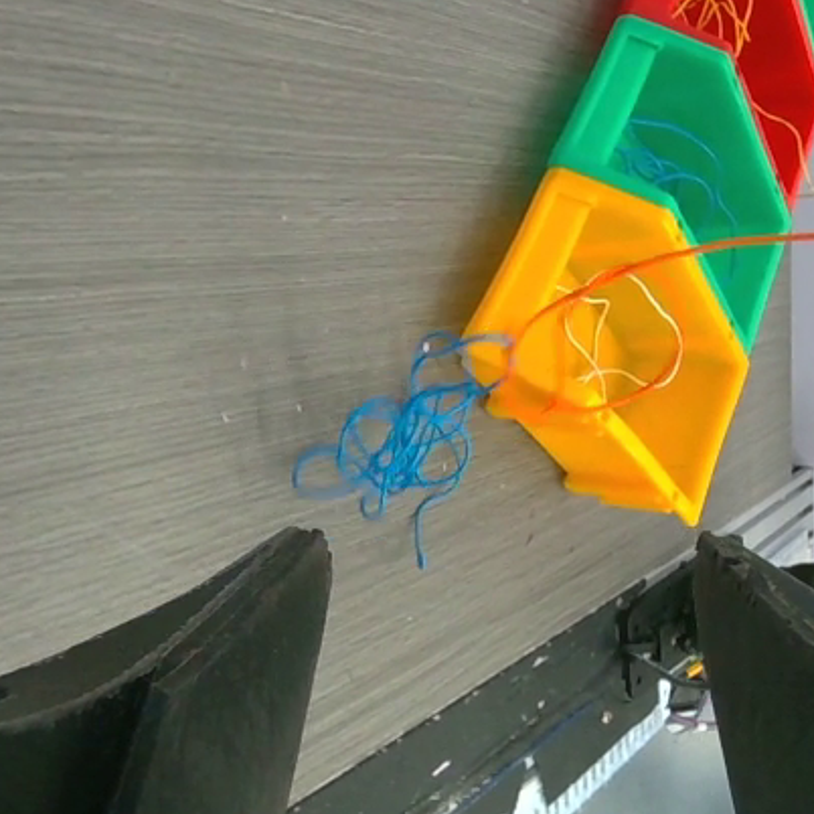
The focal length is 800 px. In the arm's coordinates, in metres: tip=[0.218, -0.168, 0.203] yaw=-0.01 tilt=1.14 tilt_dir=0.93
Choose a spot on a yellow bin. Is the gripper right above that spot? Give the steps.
Yellow bin: pixel (642, 454)
Where the gripper would land: (68, 478)
Gap right in the image ≈ 0.247 m
Gap up in the image ≈ -0.003 m
Image right, in the arm's axes = (cos(yaw), sin(yaw)) = (cos(-0.01), sin(-0.01)) = (1.000, -0.010)
Image up, in the arm's axes = (-sin(yaw), cos(yaw)) = (0.010, 1.000)
Move = gap right * image right + gap up * image up = 0.247 * (1.000, -0.010) + (-0.003) * (0.010, 1.000) = (0.247, -0.005) m
New position = tip + move = (0.218, -0.168) + (0.247, -0.005) = (0.465, -0.173) m
Length of the move = sqrt(0.247^2 + (-0.005)^2) = 0.247 m
Lined up (within 0.02 m)? 0.247 >= 0.02, so no
